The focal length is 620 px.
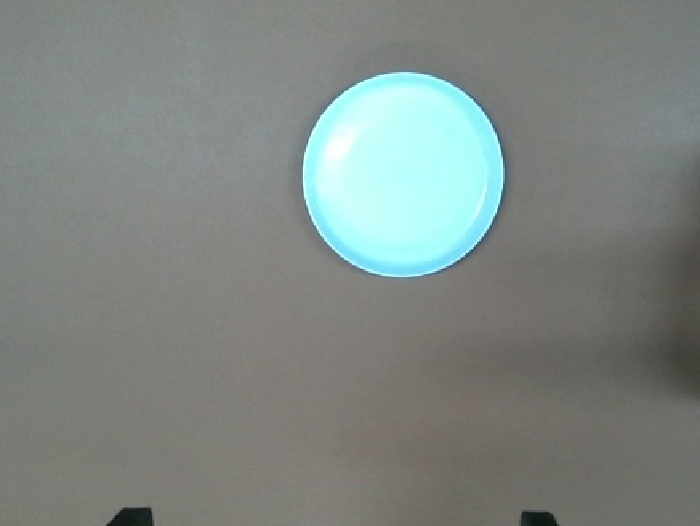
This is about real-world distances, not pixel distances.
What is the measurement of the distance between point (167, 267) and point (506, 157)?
34.8 cm

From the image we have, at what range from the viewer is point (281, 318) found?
2.055 feet

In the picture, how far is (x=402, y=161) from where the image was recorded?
23.23 inches

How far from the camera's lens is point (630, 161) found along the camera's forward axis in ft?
1.90

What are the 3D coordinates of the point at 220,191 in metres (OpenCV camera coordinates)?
(-0.125, -0.068, 0.615)

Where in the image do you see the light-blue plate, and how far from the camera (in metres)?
(402, 172), 0.591 metres

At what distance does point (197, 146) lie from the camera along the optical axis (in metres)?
0.61

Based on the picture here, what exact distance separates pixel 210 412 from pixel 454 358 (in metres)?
0.26

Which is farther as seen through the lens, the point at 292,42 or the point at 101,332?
the point at 101,332

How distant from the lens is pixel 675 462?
0.61 metres

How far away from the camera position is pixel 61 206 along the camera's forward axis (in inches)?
24.84

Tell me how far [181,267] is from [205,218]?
0.180 feet

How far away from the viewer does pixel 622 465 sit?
2.022 ft

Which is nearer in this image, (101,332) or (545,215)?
(545,215)

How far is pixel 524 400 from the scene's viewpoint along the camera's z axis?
616 millimetres

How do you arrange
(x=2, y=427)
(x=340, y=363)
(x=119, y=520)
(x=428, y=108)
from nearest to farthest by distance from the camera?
(x=119, y=520) < (x=428, y=108) < (x=340, y=363) < (x=2, y=427)

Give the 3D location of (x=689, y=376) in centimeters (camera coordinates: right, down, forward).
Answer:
(34.0, 11.3, 59.9)

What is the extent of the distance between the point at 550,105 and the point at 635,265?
0.17 m
